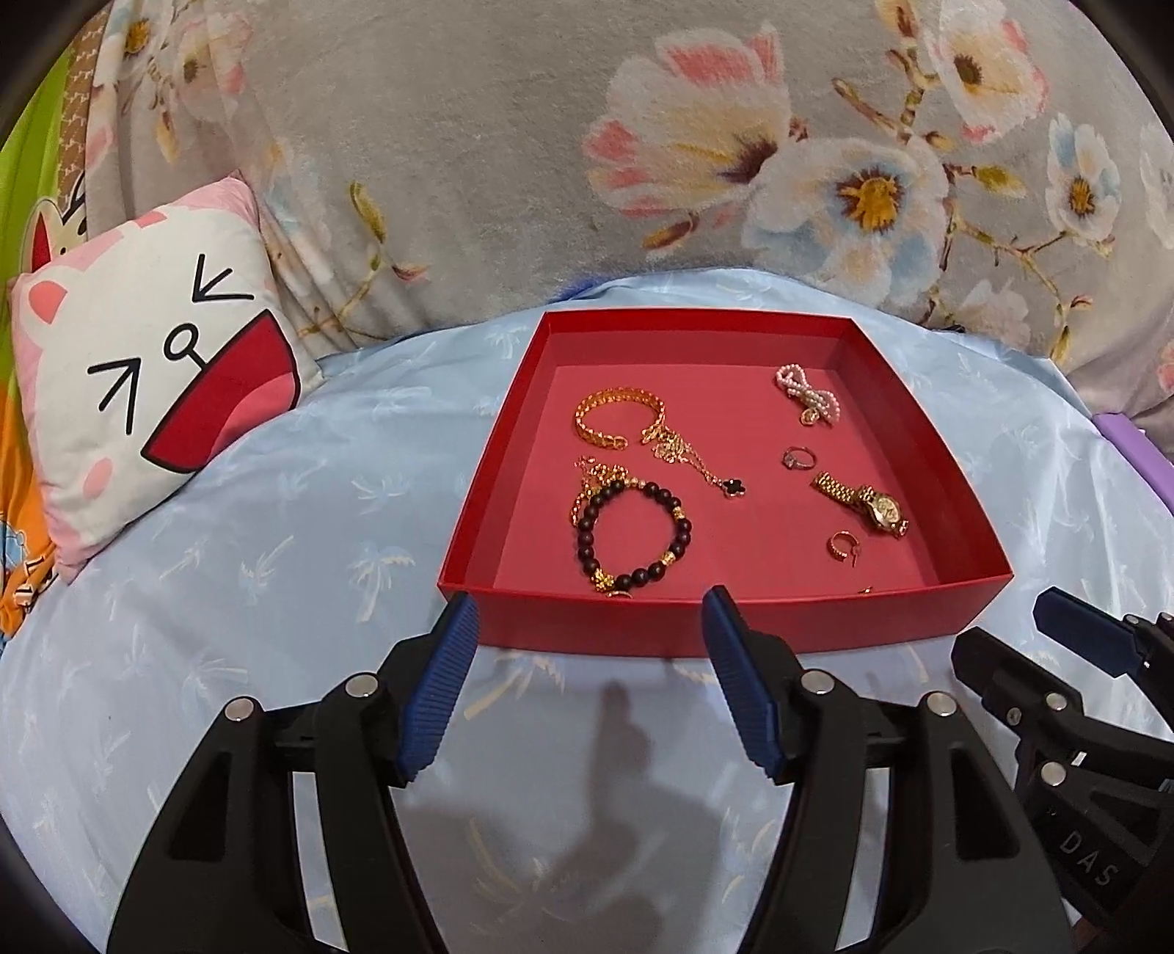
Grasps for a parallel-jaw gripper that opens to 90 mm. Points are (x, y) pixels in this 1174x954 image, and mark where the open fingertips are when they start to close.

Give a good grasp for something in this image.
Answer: [[853, 536], [864, 481]]

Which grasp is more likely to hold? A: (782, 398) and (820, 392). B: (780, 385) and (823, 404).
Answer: A

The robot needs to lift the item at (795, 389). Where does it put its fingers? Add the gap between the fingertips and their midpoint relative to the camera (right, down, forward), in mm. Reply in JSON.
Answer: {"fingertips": [[778, 405], [845, 404]], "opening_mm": 55, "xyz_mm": [159, -50, 287]}

